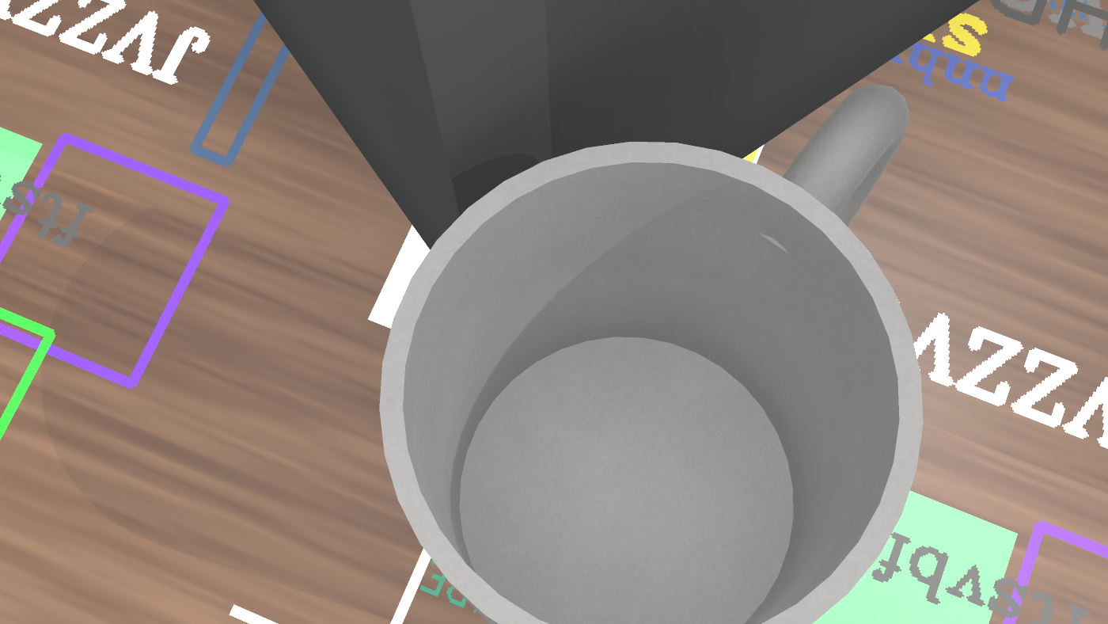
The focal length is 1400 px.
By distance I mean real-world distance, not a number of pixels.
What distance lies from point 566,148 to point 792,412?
2.64 inches

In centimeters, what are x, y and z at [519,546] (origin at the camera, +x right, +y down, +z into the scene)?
(-0.6, 4.4, 26.3)

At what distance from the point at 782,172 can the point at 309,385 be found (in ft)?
0.346

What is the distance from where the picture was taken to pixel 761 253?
0.207m

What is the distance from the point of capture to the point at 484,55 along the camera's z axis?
173mm

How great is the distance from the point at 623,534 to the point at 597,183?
0.092 m

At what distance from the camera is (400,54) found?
17.6cm

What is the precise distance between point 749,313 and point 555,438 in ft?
0.175

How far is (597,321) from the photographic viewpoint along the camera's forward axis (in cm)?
26.2

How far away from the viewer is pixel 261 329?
0.919ft

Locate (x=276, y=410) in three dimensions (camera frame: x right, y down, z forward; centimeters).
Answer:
(-5.5, 1.9, 27.5)

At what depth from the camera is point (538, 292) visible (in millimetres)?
231

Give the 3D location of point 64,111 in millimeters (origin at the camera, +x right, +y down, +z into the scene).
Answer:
(-103, -42, 294)

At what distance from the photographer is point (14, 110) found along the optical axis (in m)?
0.294

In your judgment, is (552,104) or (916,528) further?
(916,528)

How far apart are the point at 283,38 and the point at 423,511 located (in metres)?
0.148

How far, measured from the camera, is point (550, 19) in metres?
0.176

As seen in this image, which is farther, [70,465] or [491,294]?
[70,465]

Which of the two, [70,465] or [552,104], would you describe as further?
[70,465]

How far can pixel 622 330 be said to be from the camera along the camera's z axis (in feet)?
0.884

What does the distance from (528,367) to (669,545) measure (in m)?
0.044
